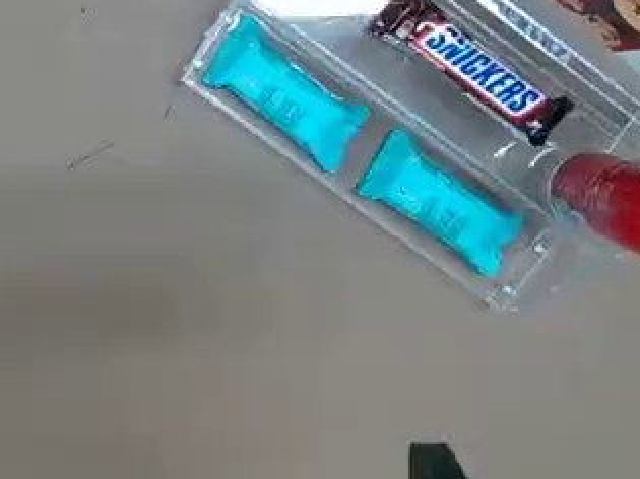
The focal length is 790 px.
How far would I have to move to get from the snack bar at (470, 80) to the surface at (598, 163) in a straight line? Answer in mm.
~95 mm.
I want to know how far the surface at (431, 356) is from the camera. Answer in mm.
~661 mm.
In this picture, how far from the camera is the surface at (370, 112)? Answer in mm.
~598 mm.
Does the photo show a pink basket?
No.
